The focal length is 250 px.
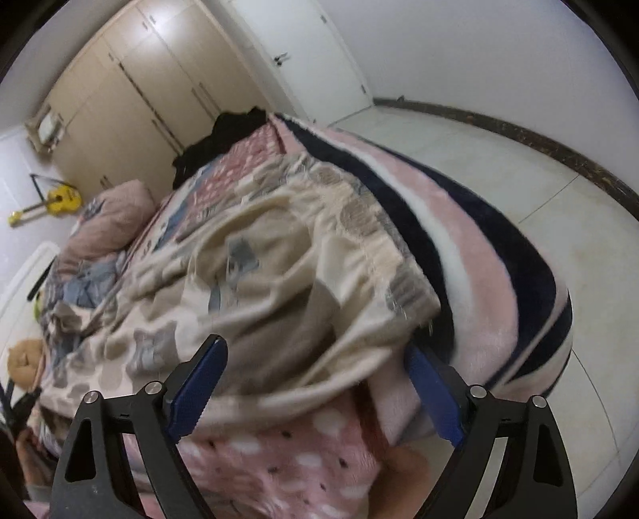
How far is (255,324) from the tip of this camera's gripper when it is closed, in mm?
36

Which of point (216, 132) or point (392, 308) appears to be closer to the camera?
point (392, 308)

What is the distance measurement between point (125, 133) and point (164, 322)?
7.799ft

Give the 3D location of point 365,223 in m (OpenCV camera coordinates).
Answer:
(0.029, -0.027, 0.136)

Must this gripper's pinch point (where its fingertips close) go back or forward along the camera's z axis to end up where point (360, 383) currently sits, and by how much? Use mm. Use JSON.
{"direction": "back", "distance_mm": 21}

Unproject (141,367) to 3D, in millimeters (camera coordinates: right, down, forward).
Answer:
(-149, 83, 163)

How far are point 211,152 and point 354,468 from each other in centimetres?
126.0

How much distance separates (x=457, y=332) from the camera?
102mm

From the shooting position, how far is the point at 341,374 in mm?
103

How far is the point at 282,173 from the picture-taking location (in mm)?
247

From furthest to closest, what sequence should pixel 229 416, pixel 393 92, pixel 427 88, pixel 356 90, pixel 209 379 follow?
pixel 356 90
pixel 393 92
pixel 427 88
pixel 229 416
pixel 209 379

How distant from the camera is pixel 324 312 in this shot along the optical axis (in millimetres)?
114

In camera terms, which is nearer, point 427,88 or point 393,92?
point 427,88

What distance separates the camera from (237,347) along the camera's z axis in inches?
5.21

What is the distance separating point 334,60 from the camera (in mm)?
1941

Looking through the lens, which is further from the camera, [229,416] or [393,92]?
[393,92]

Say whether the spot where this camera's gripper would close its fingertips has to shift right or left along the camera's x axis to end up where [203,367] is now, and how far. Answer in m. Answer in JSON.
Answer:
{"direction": "left", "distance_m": 0.044}

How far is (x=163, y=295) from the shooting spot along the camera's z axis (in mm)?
217

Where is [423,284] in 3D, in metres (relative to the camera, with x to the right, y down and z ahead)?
(0.047, 0.006, 0.099)

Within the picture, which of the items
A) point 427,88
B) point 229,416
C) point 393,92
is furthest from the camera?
point 393,92

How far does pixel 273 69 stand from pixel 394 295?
9.234 ft

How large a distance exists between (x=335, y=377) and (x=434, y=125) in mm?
1879

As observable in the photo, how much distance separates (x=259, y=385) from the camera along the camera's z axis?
0.394ft

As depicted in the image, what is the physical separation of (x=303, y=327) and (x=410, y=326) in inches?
1.99

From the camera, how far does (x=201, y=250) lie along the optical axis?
0.586 feet

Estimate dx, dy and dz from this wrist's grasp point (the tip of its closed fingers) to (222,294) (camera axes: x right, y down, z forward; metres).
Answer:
(-0.072, -0.019, 0.051)

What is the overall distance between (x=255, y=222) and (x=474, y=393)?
15.6 centimetres
